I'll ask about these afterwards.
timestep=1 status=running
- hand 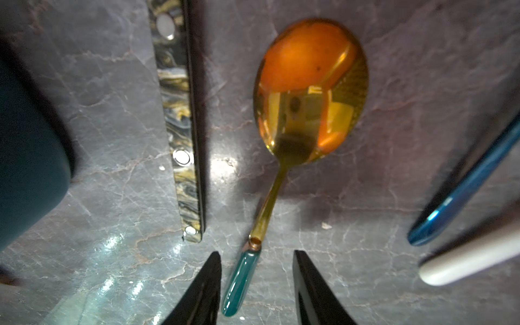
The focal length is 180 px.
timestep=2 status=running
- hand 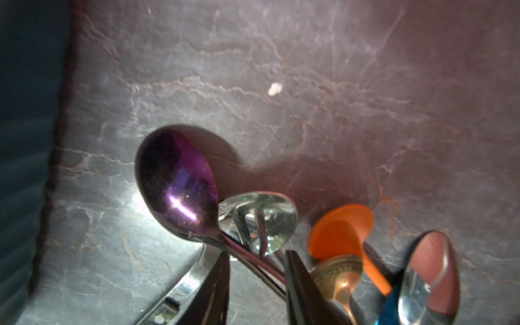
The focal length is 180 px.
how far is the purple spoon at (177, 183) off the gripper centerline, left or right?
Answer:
left: 40 mm
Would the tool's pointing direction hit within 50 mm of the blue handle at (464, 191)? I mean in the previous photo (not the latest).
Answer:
nope
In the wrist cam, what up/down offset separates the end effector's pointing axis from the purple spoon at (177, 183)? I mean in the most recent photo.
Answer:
up: 37 mm
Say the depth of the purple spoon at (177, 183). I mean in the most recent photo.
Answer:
91 mm
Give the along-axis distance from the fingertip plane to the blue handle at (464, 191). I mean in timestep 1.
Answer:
5 mm
